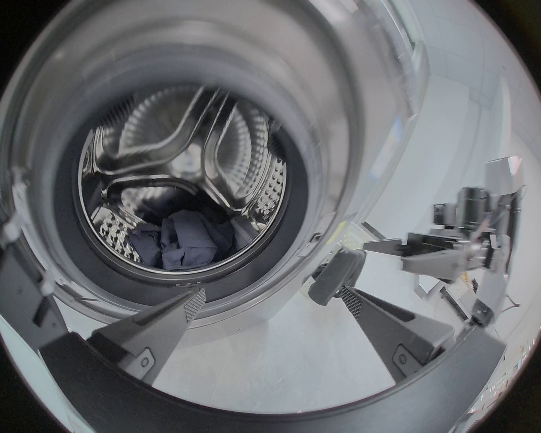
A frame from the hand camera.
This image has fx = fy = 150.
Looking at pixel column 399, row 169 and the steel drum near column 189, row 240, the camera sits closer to the steel drum near column 189, row 240.
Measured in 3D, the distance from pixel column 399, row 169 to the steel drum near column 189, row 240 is 99 inches.
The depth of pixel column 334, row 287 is 21 inches.
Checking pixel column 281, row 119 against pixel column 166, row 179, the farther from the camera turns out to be pixel column 166, row 179.
